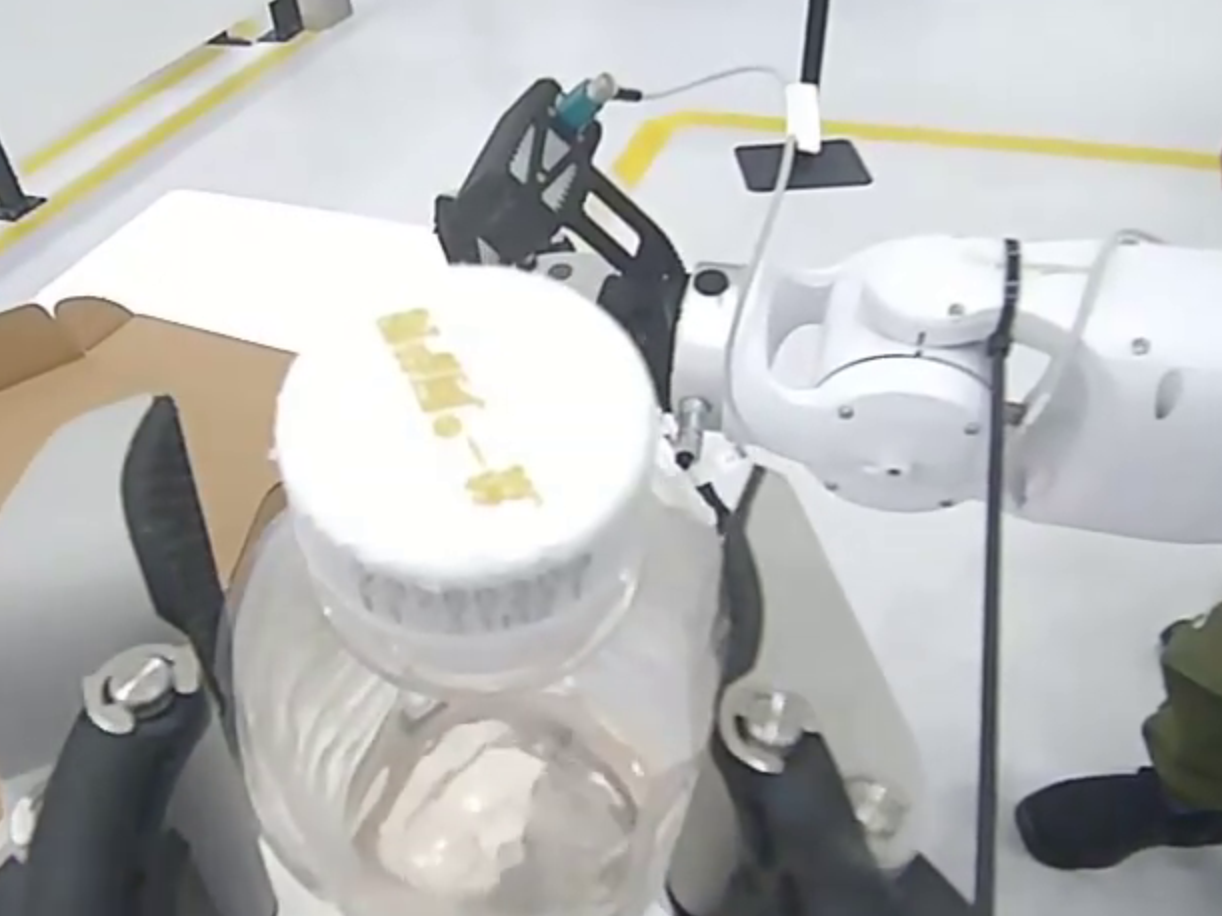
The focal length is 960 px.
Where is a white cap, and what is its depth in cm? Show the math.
Pixel: (471, 443)
Opposite edges: (281, 471), (649, 471)
Size in pixels = 649 - 281 = 368 px
Actual size: about 3.3 cm
Depth = focal length * actual size / size in pixels = 960 * 3.3 / 368 = 8.6 cm
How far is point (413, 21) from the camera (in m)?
3.755
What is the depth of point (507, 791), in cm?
10.0
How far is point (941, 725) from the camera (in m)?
1.302
